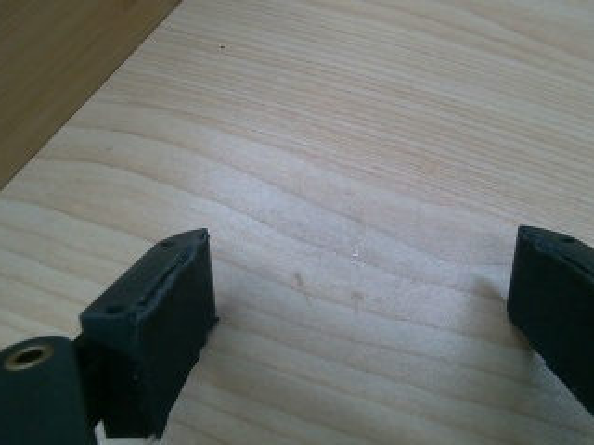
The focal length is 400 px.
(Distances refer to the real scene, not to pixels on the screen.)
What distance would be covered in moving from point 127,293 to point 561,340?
0.075 metres

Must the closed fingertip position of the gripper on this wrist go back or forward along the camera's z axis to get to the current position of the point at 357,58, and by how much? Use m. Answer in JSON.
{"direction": "forward", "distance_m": 0.037}

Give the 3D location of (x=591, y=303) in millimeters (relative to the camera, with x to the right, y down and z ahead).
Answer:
(48, 13, 62)

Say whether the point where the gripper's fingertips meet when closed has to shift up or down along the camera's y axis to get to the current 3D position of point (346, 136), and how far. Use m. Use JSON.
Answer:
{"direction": "up", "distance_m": 0.034}

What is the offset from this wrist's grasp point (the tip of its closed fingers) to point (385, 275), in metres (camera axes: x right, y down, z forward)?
(0.006, 0.008, -0.006)

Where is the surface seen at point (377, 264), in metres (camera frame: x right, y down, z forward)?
(0.022, 0.011, 0.107)

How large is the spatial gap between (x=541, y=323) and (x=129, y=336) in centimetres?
7.3

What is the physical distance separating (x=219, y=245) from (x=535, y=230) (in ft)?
0.257

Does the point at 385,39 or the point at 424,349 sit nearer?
the point at 424,349

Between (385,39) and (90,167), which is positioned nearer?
(90,167)

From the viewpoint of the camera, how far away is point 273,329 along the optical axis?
10.1cm

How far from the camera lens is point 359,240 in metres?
0.111

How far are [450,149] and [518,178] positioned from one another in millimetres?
23

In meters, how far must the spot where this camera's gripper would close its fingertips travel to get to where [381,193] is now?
0.018

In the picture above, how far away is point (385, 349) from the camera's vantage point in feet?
0.316

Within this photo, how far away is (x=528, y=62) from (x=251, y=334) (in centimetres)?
13.7

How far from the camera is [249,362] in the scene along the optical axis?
9.7 centimetres

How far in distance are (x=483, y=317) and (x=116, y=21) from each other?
0.500 ft

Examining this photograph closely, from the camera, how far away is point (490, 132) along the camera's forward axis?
0.418 feet

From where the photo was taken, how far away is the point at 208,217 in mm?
118

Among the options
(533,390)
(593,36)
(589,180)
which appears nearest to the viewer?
(533,390)

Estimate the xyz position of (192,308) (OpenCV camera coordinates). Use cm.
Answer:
(-1.9, 1.6, 7.7)

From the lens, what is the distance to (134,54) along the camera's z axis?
0.511 ft

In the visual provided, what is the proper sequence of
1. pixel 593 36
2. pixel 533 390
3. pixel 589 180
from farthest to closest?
1. pixel 593 36
2. pixel 589 180
3. pixel 533 390

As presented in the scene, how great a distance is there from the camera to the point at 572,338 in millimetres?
66

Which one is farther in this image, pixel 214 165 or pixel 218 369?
pixel 214 165

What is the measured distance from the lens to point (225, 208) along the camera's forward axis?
11.9 cm
